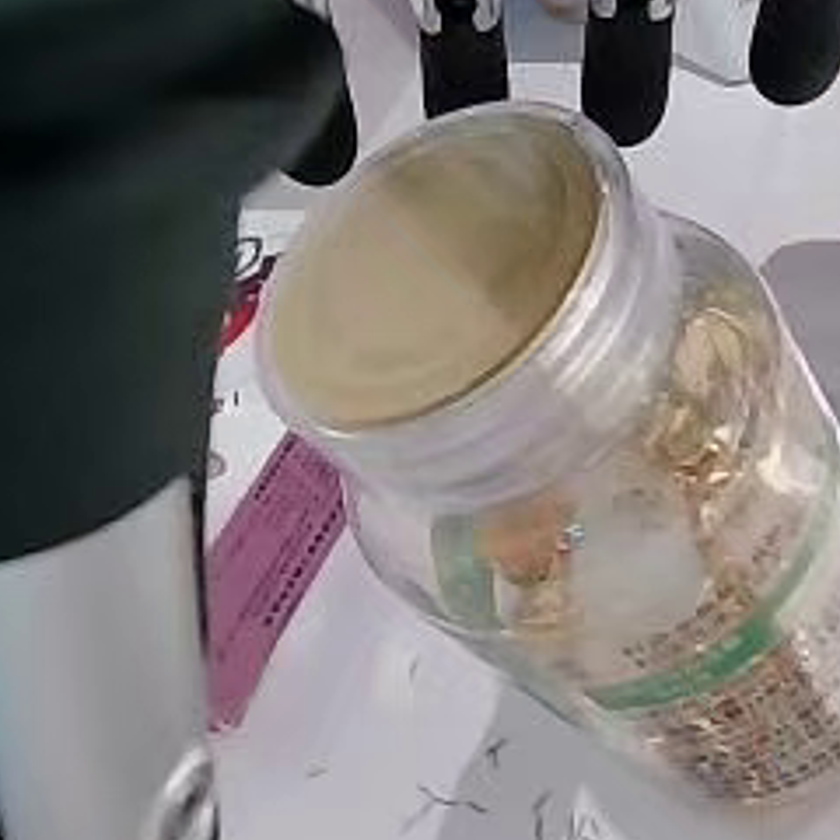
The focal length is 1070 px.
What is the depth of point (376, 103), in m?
0.269
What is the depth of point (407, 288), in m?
0.108
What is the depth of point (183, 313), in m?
0.058
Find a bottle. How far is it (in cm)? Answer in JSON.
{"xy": [558, 393], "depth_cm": 10.1}
